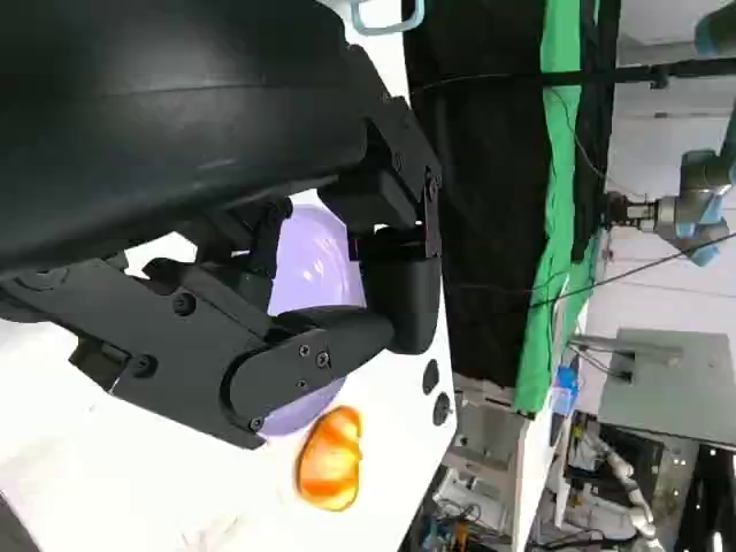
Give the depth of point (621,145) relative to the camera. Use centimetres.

I'd say 181.5 centimetres.

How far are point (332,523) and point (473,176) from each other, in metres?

roughly 0.688 metres

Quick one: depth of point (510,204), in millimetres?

The camera is 915 millimetres from point (510,204).

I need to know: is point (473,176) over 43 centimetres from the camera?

Yes.

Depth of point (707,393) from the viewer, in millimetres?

Maybe 1236 millimetres.

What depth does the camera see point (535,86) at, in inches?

I'd estimate 31.6 inches.

